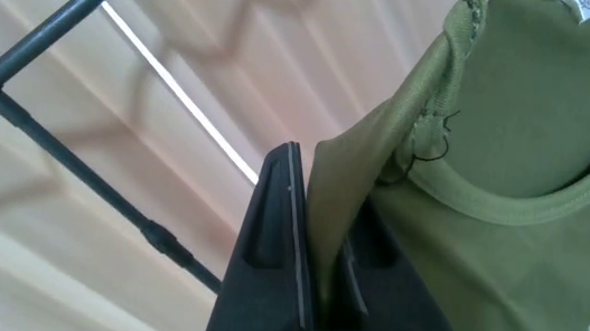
The distance between the camera and the surface at (256, 46) comes out to twenty-five inches.
Of the surface at (30, 298) and the surface at (71, 44), the lower depth value goes to the surface at (71, 44).
In camera coordinates, the surface at (67, 119) has a depth of twenty-two inches.
Of the surface at (57, 100) and the surface at (317, 50), the camera is farther from the surface at (317, 50).
A string stretched from the surface at (71, 44) to the surface at (30, 298) would measure nineteen inches.
Measured point to point, the surface at (256, 46) and the surface at (67, 119) are thirteen inches apart.
